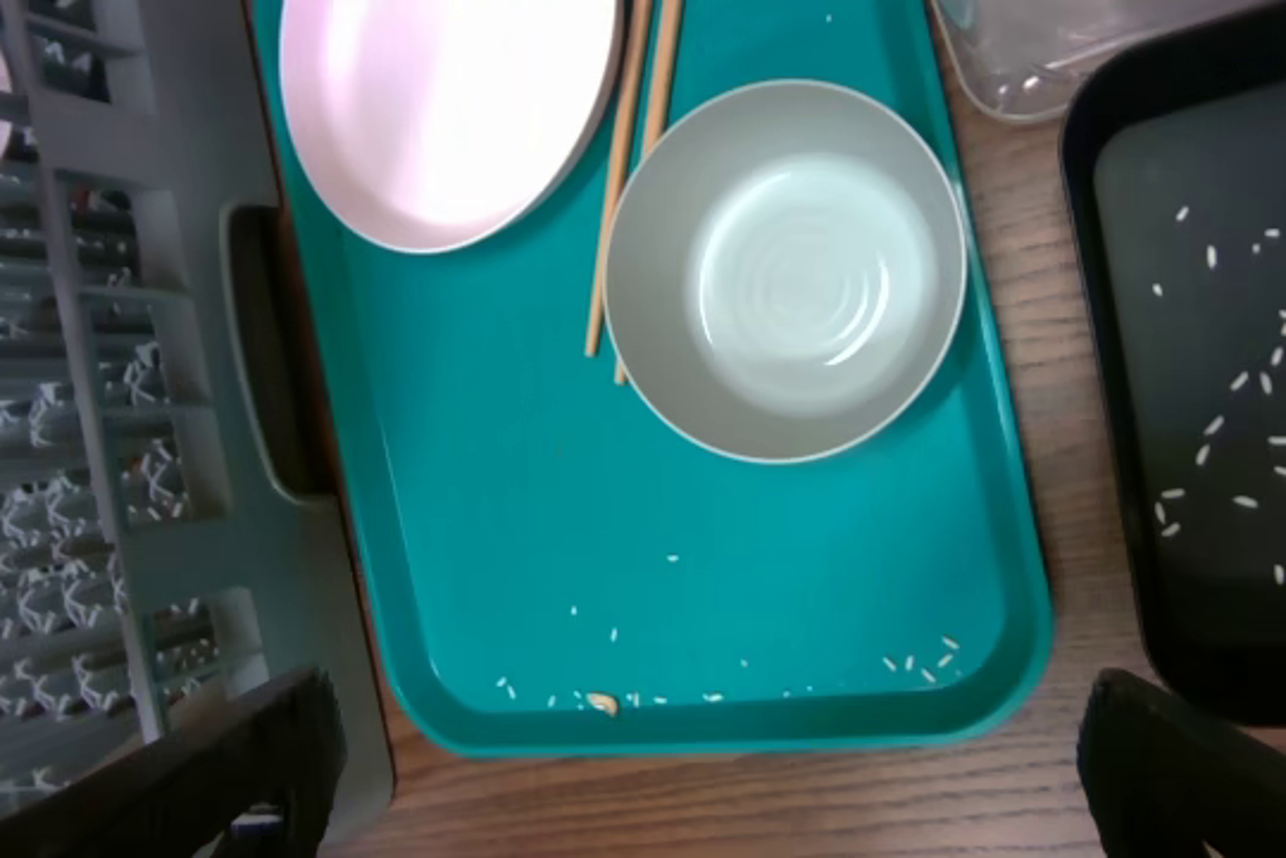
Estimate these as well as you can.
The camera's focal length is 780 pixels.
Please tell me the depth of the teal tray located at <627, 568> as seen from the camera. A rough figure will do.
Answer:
33 centimetres
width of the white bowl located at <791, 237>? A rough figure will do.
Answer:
12 centimetres
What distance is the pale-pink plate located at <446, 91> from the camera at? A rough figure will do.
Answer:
35 centimetres
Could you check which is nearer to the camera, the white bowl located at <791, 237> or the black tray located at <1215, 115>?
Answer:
The black tray
